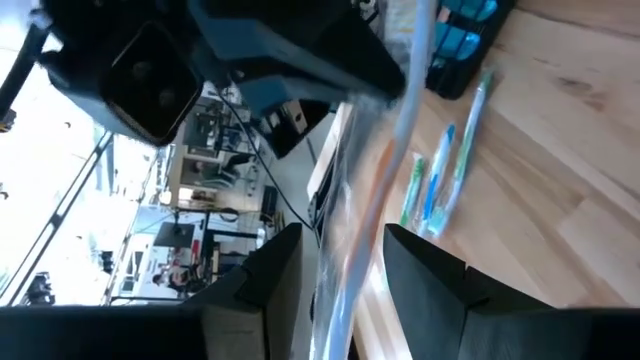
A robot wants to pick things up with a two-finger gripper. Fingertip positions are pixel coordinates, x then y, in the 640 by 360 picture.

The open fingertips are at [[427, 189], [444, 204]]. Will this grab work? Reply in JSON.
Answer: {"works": false, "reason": "finger_hits_object"}

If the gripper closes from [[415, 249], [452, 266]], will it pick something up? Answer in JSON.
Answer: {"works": false, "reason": "misses"}

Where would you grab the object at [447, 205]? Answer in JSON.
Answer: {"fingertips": [[442, 244], [446, 187]]}

